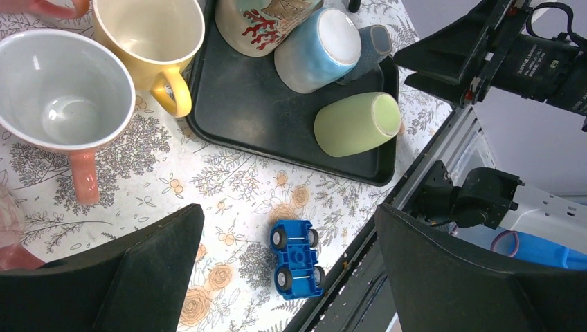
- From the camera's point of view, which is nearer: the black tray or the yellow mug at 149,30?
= yellow mug
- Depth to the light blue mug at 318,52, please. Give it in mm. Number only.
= 351
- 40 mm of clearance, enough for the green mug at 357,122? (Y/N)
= N.
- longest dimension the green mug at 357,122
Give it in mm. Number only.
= 119
